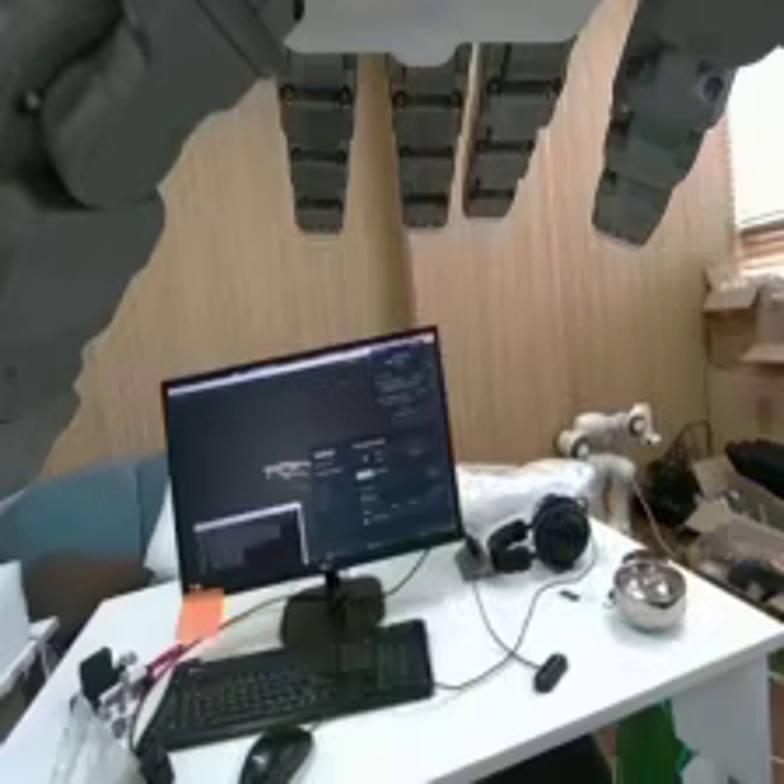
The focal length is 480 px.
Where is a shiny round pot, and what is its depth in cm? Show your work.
Pixel: (652, 593)
Edges: (614, 593), (684, 593)
Span in the image = 684 - 614 = 70 px
True span: about 10.7 cm
Distance from the camera = focal length * true span / span in the image = 480 * 10.7 / 70 = 73.4 cm
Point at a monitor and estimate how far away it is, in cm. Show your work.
Pixel: (316, 463)
Edges: (173, 492), (451, 435)
Span in the image = sqrt((451 - 173)^2 + (492 - 435)^2) = 284 px
True span: about 54.0 cm
Distance from the camera = focal length * true span / span in the image = 480 * 54.0 / 284 = 91.3 cm
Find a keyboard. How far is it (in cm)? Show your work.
Pixel: (292, 687)
Edges: (154, 711), (428, 655)
Span in the image = sqrt((428 - 154)^2 + (711 - 655)^2) = 280 px
True span: about 43.8 cm
Distance from the camera = focal length * true span / span in the image = 480 * 43.8 / 280 = 75.1 cm
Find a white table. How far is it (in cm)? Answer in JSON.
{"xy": [509, 719], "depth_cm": 64.8}
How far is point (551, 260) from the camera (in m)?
2.772
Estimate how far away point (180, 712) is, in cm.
74.4
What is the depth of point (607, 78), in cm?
291.9
